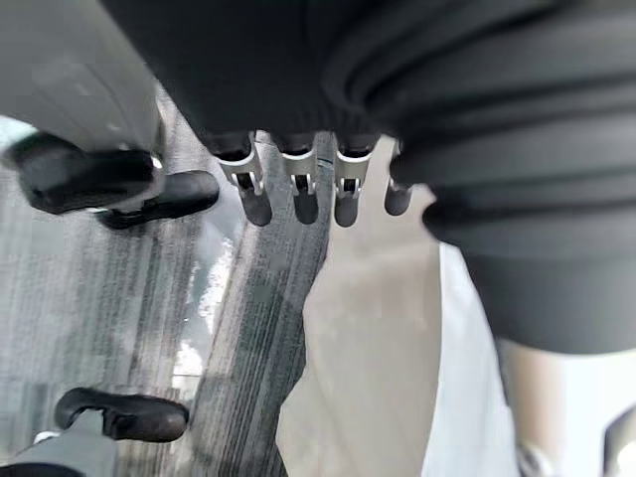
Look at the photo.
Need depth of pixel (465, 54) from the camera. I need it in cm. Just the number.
4.8
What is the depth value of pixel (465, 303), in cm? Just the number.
15.2
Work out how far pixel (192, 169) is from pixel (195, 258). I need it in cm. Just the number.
16.3
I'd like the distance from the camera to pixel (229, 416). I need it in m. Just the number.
0.579
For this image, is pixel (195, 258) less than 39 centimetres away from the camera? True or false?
False.
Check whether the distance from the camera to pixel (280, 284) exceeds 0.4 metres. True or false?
True.
